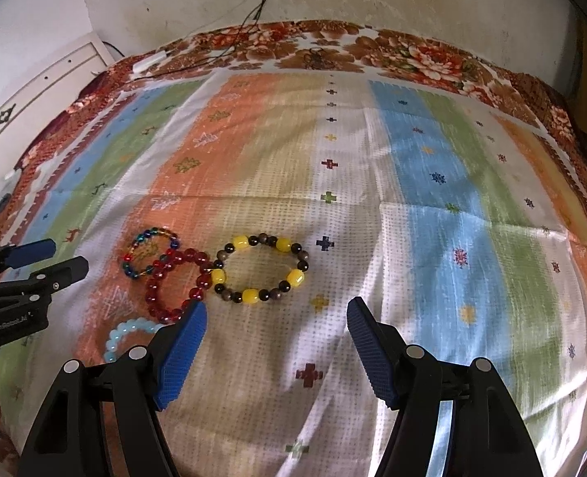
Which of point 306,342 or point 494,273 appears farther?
point 494,273

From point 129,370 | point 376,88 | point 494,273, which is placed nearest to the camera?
point 129,370

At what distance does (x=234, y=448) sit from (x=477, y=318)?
9.05 inches

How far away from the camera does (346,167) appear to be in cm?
28.8

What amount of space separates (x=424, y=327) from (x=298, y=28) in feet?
2.93

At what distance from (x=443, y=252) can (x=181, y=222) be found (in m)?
0.27

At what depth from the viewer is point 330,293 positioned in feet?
0.66

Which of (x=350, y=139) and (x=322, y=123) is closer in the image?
(x=350, y=139)

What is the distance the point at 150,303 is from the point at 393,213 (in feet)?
0.83

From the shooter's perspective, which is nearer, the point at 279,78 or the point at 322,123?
the point at 322,123

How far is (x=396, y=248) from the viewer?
221 mm

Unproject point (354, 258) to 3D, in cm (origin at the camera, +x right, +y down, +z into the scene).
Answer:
(5.4, 1.7, 21.7)

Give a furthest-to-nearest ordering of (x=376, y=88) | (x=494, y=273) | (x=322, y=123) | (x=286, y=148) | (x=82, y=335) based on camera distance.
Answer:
(x=376, y=88), (x=322, y=123), (x=286, y=148), (x=494, y=273), (x=82, y=335)

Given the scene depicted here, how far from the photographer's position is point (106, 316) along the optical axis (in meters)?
0.19

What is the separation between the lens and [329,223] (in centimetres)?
24.0

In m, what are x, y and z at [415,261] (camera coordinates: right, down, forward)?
(0.113, 0.021, 0.212)

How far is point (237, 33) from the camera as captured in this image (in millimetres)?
653

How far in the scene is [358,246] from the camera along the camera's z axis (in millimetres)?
224

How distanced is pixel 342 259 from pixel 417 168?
0.17 m

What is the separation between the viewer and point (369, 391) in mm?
154

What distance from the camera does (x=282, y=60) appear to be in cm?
55.2

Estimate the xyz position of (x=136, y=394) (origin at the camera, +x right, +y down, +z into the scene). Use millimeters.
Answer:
(-43, 44, 50)

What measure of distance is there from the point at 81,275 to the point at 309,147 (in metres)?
0.29
